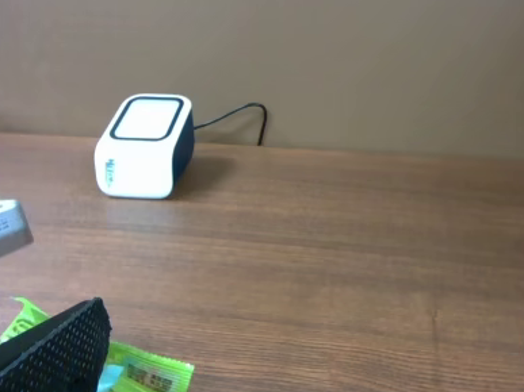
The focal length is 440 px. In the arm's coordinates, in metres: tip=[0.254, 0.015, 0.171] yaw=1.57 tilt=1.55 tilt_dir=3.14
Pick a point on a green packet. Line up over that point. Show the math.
Green packet: at (153, 381)
Going straight down, the gripper lands: below the picture
Error right in the picture ≈ -0.100 m
Error up in the picture ≈ 0.118 m
Picture right, in the arm's axes = (cos(yaw), sin(yaw)) = (cos(1.57), sin(1.57)) = (0.001, 1.000)
Picture up, in the arm's axes = (-sin(yaw), cos(yaw)) = (-1.000, 0.001)
Move = error right × picture right + error up × picture up = -0.100 × (0.001, 1.000) + 0.118 × (-1.000, 0.001) = (-0.118, -0.100) m
New position = tip + move = (0.254, 0.015) + (-0.118, -0.100) = (0.136, -0.085) m
Distance to move = √((-0.118)² + (-0.100)²) = 0.155 m
Lined up already (within 0.02 m)? 0.155 ≥ 0.02, so no
